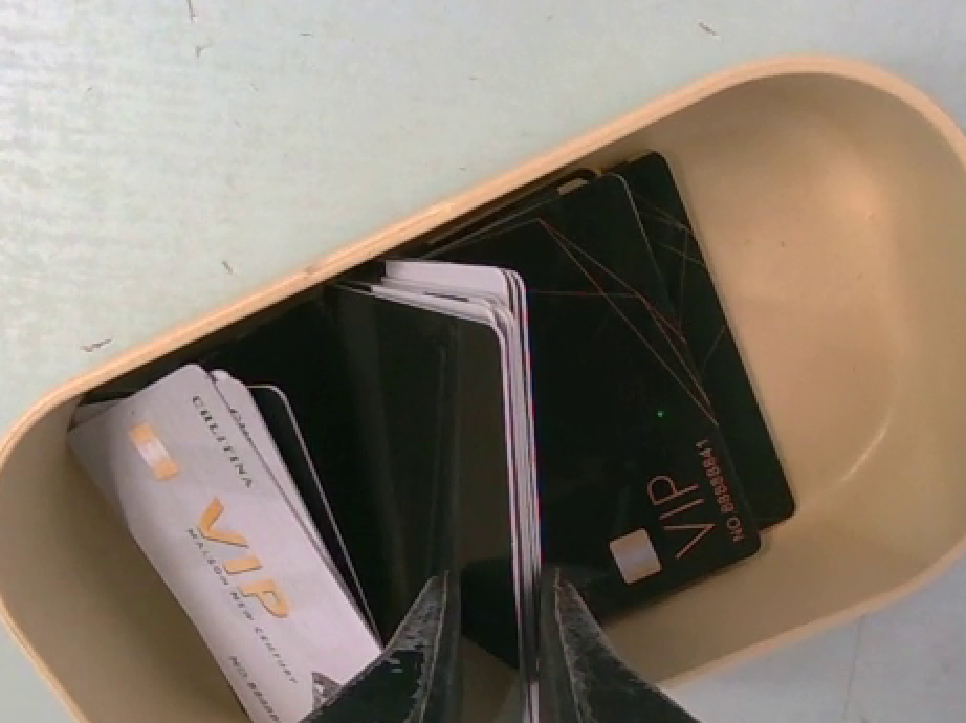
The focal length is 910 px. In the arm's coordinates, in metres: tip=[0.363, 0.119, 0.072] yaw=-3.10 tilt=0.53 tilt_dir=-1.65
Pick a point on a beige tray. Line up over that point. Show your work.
Beige tray: pixel (826, 166)
Going straight down, the gripper lands at: (501, 595)
Gap right in the picture: about 0.069 m
Gap up in the picture: about 0.066 m
Picture right, in the arm's axes = (cos(yaw), sin(yaw)) = (cos(-3.10), sin(-3.10)) = (-0.999, -0.042)
Picture up, in the arm's axes = (-sin(yaw), cos(yaw)) = (0.042, -0.999)
Move = gap right * picture right + gap up * picture up = 0.069 * (-0.999, -0.042) + 0.066 * (0.042, -0.999) = (-0.066, -0.069) m
Goal = tip + move = (0.363, 0.119) + (-0.066, -0.069) = (0.297, 0.050) m
Distance to move = sqrt((-0.066)^2 + (-0.069)^2) = 0.095 m
Lined up to begin with (within 0.02 m)? 0.095 >= 0.02, so no
